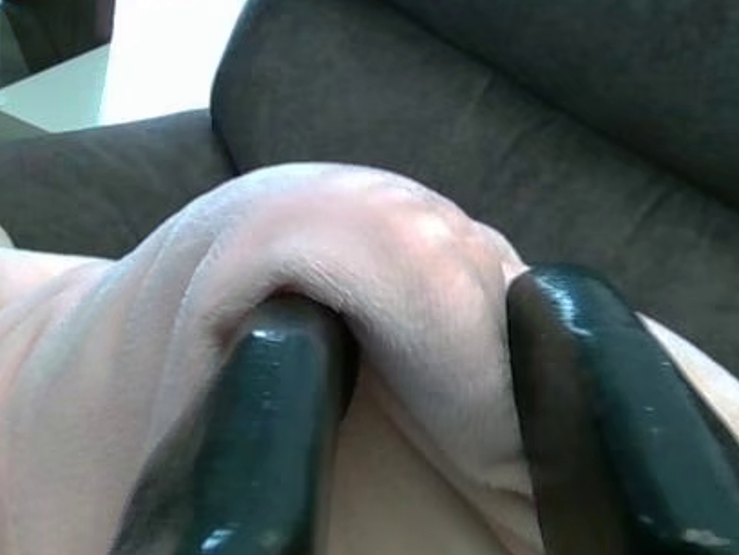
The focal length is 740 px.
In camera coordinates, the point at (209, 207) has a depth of ten centimetres.
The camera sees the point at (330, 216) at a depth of nine centimetres.
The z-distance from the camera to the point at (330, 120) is sixty centimetres.
